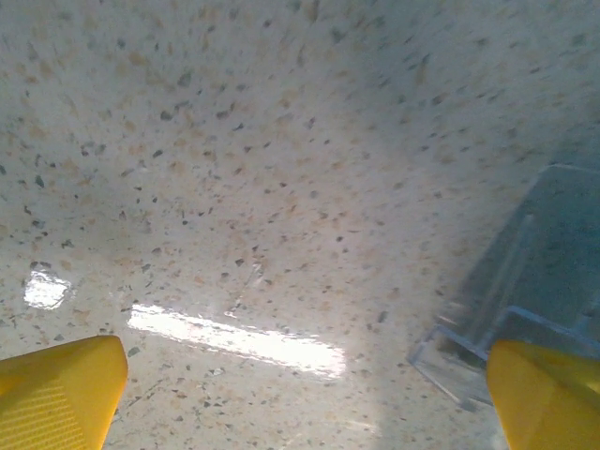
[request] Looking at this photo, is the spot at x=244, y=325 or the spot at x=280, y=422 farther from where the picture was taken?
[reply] The spot at x=280, y=422 is further away.
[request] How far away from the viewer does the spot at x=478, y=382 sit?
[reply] 17.9 centimetres or so.
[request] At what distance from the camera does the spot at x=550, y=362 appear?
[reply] I'd estimate 7.7 centimetres.
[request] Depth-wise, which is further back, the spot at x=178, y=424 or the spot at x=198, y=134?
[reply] Probably the spot at x=178, y=424.
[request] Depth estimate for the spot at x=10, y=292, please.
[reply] The camera is 11.2 centimetres from the spot at x=10, y=292.
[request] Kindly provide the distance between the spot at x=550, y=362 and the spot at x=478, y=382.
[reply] Estimated: 11.8 centimetres.
